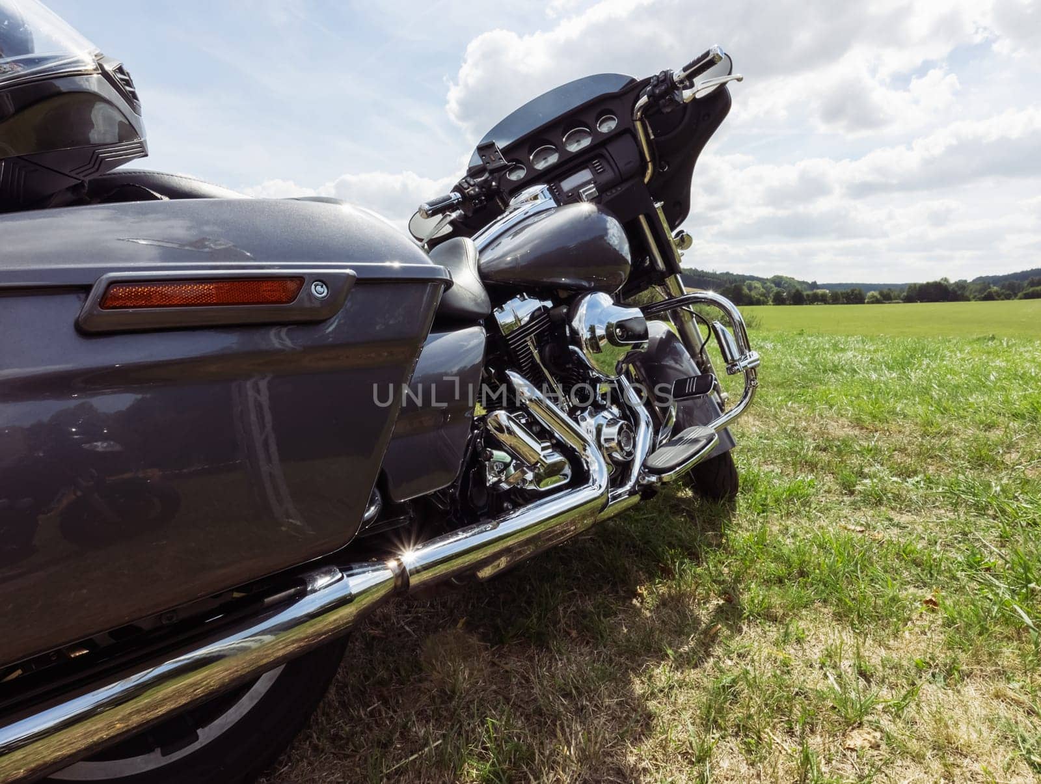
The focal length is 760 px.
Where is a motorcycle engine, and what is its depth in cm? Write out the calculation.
Position in the image: (578, 360)
Edges: (528, 296), (634, 450)
Size in the image = sqrt((634 - 528)^2 + (450 - 296)^2) = 187 px
True size: about 37.6 cm
Distance from the camera = focal length * true size / size in the image = 760 * 37.6 / 187 = 152.8 cm
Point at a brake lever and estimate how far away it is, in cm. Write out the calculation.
Position in the image: (709, 84)
Edges: (683, 95), (740, 74)
Size in the image = sqrt((740 - 683)^2 + (95 - 74)^2) = 61 px
True size: about 14.2 cm
Distance from the camera = focal length * true size / size in the image = 760 * 14.2 / 61 = 176.9 cm
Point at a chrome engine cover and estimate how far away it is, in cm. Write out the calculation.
Position in the image: (607, 333)
Edges: (580, 297), (627, 362)
Size in the image = sqrt((627 - 580)^2 + (362 - 297)^2) = 80 px
True size: about 16.0 cm
Distance from the camera = focal length * true size / size in the image = 760 * 16.0 / 80 = 152.0 cm
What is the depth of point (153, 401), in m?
0.807
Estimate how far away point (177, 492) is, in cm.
82.5
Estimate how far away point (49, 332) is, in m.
0.772
